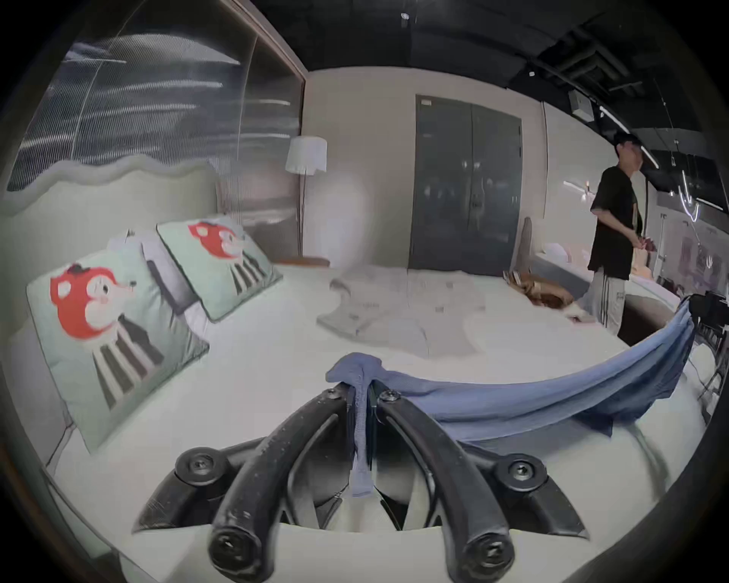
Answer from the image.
[INFO] direct distance the surface at x=349, y=166–the surface at x=393, y=112: 0.89 m
[INFO] farther from viewpoint the surface at x=316, y=194 vs the surface at x=498, y=325: the surface at x=316, y=194
[INFO] depth reading for the surface at x=349, y=166: 2.26 m
